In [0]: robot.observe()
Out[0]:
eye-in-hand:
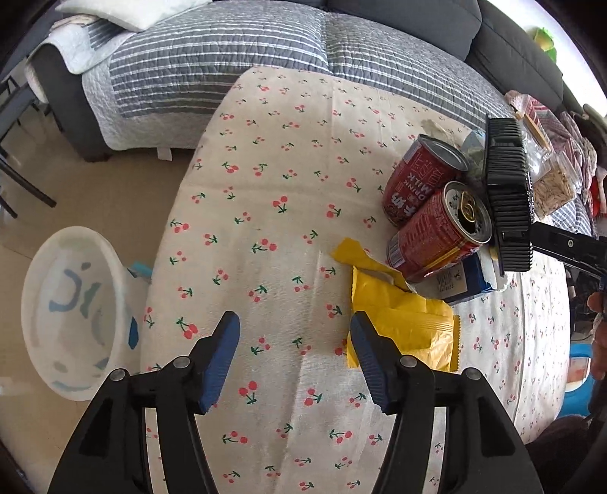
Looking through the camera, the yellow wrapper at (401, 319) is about 15.3 centimetres away.
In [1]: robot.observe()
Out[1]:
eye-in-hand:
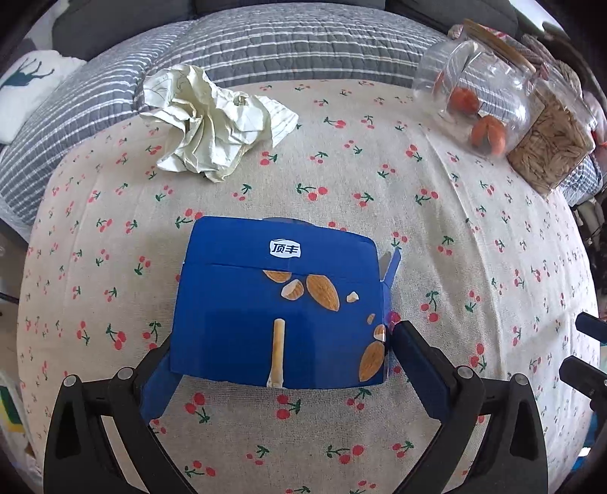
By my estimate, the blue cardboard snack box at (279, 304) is 9.1 centimetres from the camera.
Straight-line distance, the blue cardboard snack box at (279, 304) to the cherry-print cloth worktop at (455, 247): 11.5 centimetres.
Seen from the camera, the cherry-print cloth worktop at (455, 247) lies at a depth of 12.3 centimetres.
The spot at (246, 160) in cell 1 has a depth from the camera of 15.0 centimetres.
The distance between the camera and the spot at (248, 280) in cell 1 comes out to 9.4 centimetres.
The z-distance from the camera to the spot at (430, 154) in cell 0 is 14.0 centimetres.
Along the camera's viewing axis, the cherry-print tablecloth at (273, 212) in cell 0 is 19.5 centimetres out.
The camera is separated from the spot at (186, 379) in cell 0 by 6.5 centimetres.
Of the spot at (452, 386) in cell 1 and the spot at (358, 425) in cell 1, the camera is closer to the spot at (452, 386) in cell 1.
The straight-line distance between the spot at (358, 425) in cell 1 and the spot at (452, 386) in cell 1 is 5.7 centimetres.
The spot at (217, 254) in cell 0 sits 18.0 centimetres from the camera.
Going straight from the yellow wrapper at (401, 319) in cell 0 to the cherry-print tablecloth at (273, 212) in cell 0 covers 13.3 centimetres.
